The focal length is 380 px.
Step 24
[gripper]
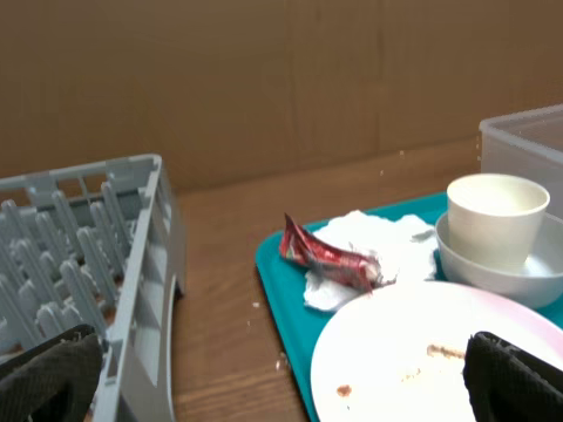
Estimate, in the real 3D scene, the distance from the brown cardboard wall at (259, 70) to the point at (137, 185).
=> 0.240 m
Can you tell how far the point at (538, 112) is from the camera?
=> 0.472 m
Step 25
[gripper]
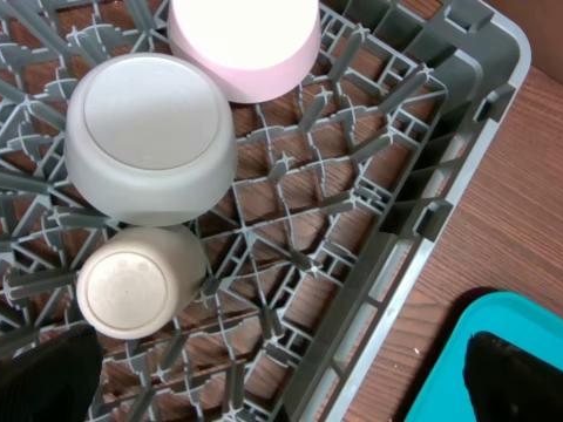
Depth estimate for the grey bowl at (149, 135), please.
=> 0.229 m
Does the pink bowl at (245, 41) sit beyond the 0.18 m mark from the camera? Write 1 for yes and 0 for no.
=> 1
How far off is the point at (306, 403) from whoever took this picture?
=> 0.267 m
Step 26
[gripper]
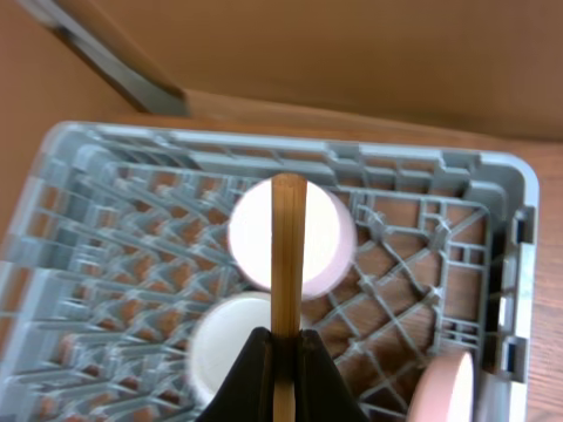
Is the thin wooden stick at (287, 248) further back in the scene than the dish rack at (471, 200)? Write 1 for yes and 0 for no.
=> 0
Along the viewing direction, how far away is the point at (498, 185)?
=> 0.321 m
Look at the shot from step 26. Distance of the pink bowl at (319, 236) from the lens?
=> 0.327 m
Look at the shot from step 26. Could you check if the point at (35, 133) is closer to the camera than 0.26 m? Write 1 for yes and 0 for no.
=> 0
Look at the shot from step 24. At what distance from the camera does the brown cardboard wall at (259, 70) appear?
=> 0.556 m
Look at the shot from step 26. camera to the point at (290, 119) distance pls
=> 0.511 m
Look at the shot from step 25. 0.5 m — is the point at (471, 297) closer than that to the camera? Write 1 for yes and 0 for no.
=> 1
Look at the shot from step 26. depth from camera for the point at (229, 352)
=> 0.303 m
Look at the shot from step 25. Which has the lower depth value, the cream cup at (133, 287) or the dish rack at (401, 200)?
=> the cream cup
